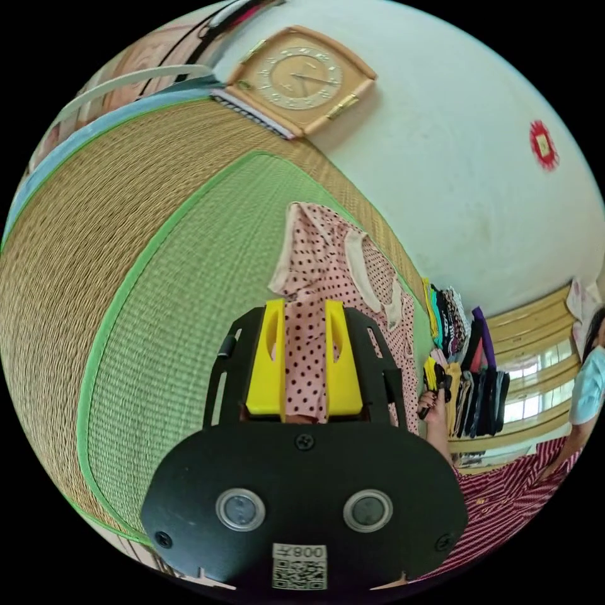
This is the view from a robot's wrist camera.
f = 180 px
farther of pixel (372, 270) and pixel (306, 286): pixel (372, 270)
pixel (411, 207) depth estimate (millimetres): 646
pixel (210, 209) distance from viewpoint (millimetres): 202
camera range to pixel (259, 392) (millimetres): 67
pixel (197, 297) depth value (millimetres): 171
